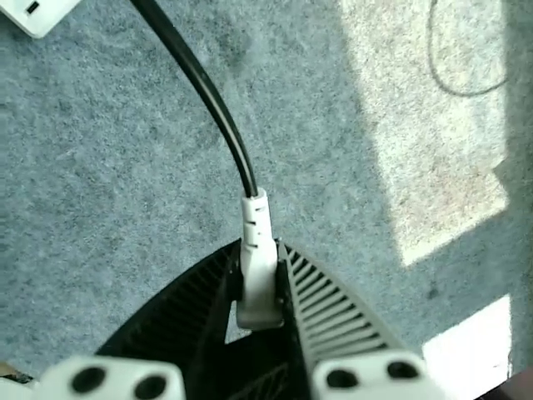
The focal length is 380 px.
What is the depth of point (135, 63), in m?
0.179
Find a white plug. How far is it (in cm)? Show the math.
Position in the image: (258, 308)
Edge pixels: (259, 188), (259, 329)
Size in pixels = 329 - 188 = 141 px
True size ≈ 4.6 cm
Depth = focal length * true size / size in pixels = 380 * 4.6 / 141 = 12.4 cm
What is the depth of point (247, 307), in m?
0.120
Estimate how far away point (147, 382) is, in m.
0.073
